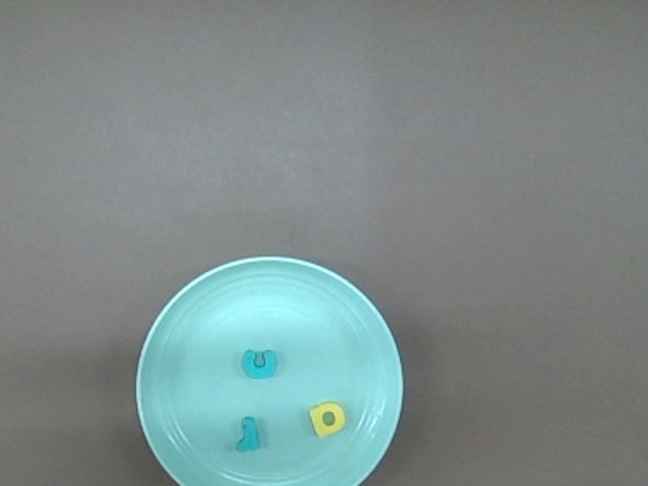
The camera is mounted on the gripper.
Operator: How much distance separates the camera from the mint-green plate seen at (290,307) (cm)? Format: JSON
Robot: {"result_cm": 51.2}
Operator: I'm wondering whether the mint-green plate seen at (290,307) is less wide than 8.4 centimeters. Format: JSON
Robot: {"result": false}
